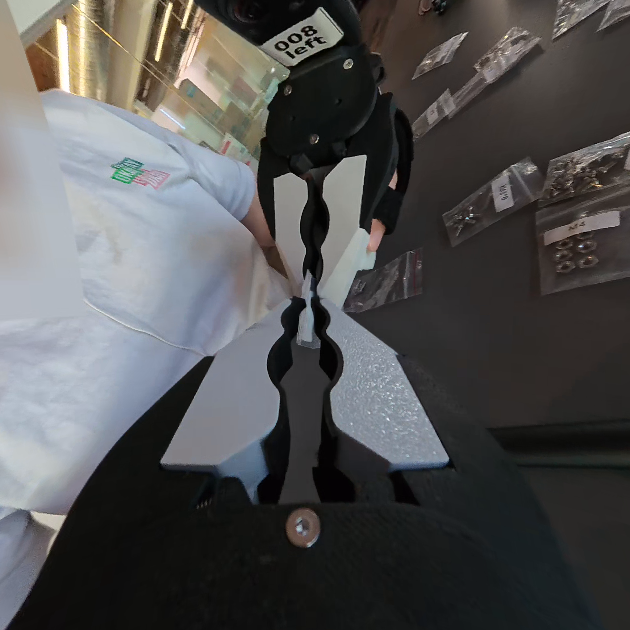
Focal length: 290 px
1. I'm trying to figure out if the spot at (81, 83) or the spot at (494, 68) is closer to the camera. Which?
The spot at (494, 68)
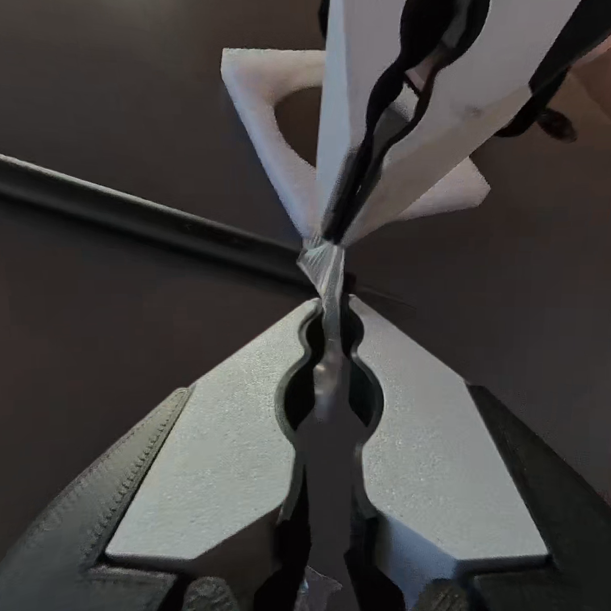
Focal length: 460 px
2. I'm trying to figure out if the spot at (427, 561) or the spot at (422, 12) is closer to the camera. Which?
The spot at (427, 561)
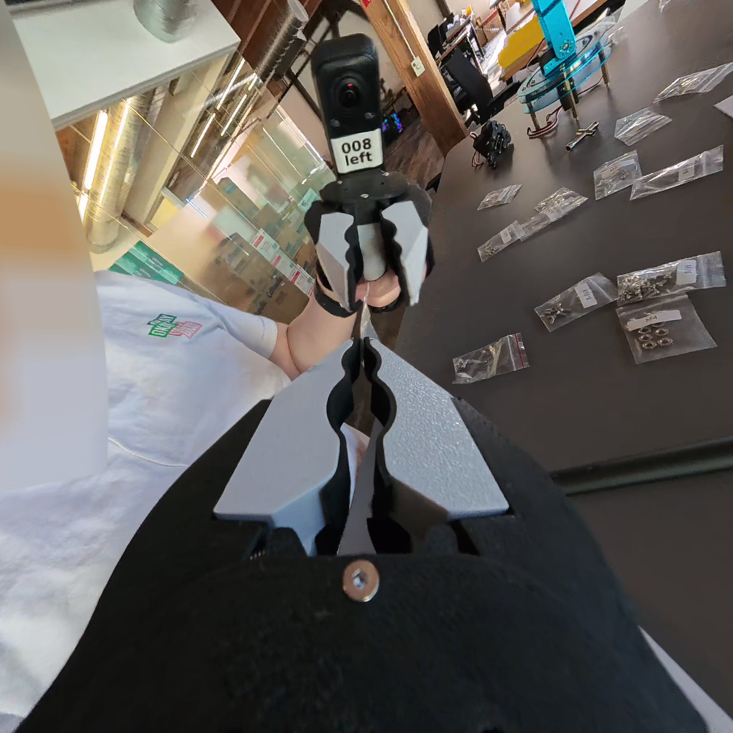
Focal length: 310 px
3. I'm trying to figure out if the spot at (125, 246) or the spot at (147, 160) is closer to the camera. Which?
The spot at (147, 160)
